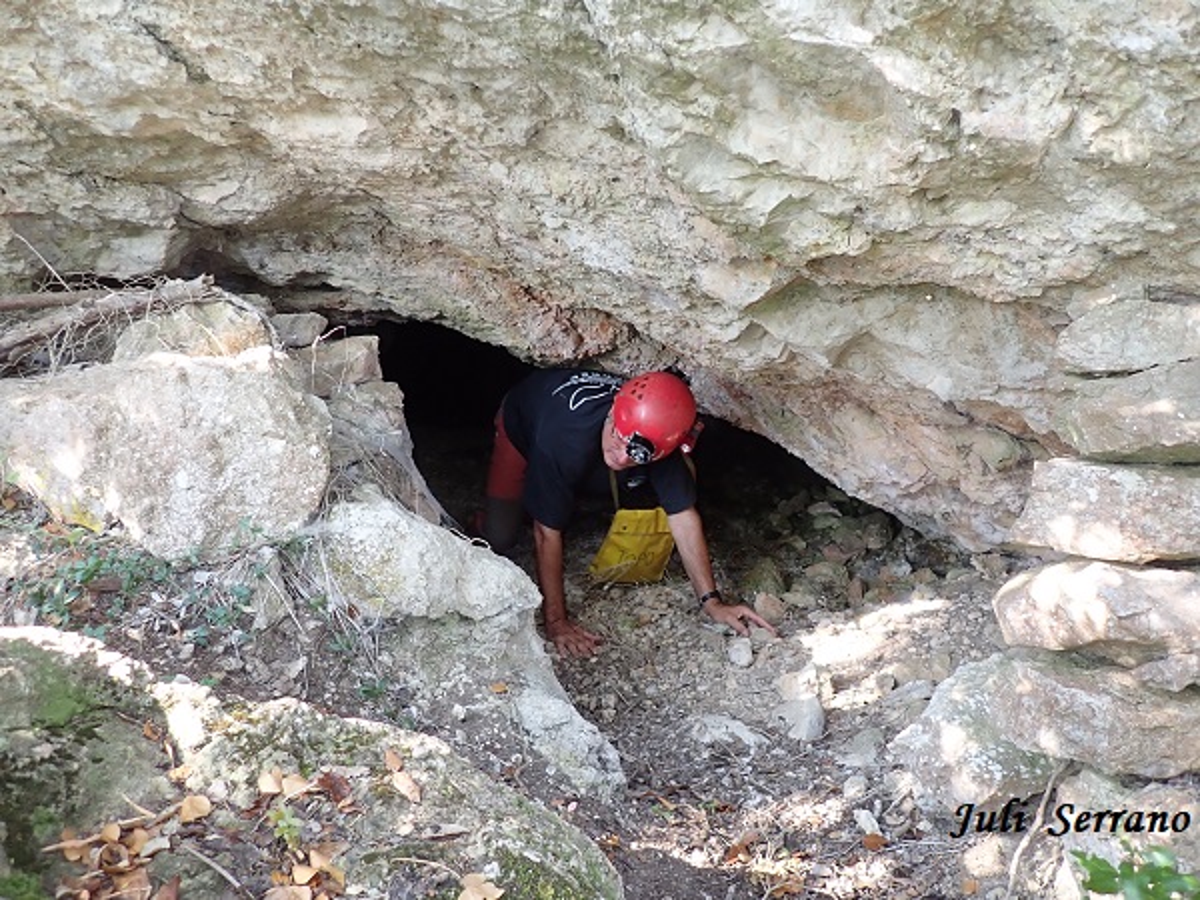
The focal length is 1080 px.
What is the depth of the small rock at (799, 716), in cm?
363.3
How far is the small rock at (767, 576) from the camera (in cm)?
486.3
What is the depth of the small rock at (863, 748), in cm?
345.1
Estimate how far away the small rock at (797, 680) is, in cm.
379.7
